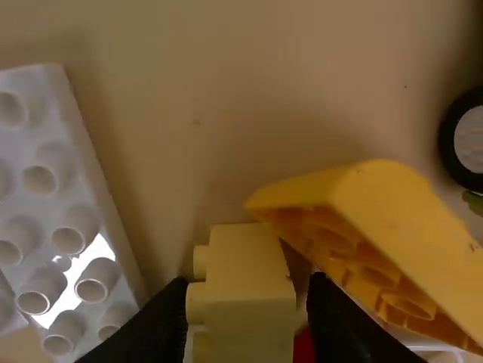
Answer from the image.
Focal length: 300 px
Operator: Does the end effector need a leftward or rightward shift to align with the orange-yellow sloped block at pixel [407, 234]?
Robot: Right, no doubt.
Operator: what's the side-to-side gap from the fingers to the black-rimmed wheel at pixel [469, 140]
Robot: 60 millimeters to the right to line up with the black-rimmed wheel at pixel [469, 140].
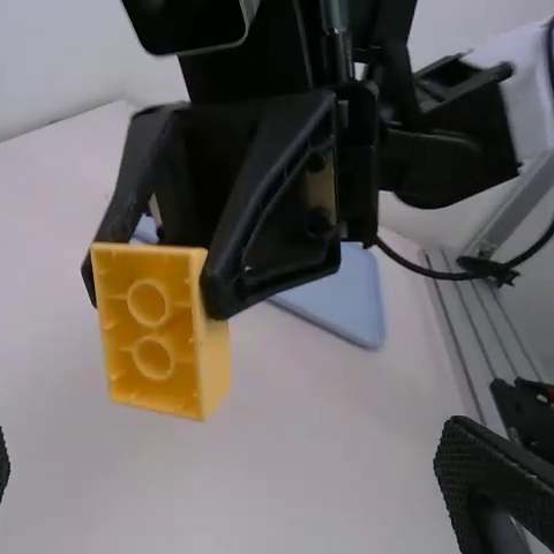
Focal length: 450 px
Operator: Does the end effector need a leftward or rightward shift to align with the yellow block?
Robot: Left, no doubt.
